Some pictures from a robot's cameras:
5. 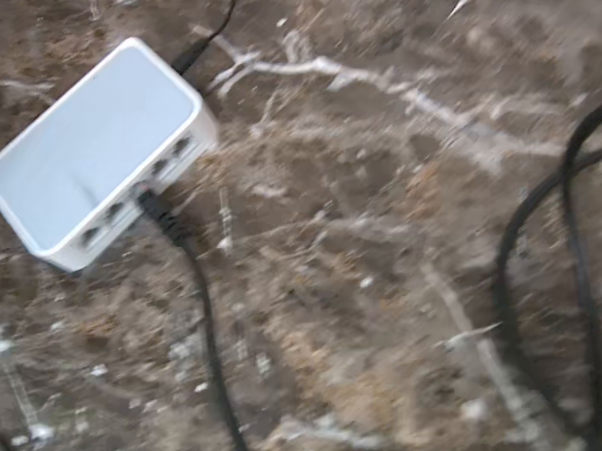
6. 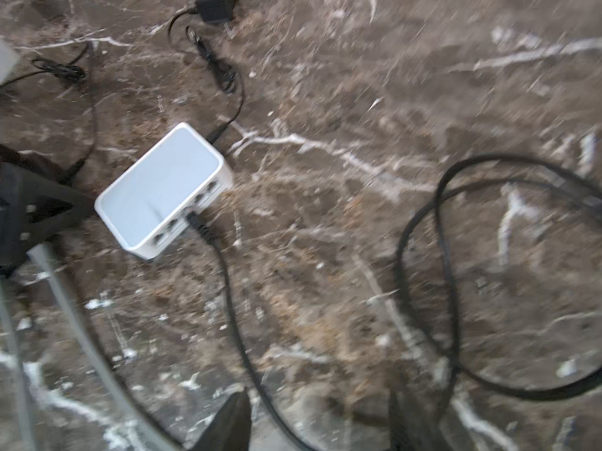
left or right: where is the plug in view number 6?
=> Left
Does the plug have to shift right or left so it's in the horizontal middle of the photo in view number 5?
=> Right
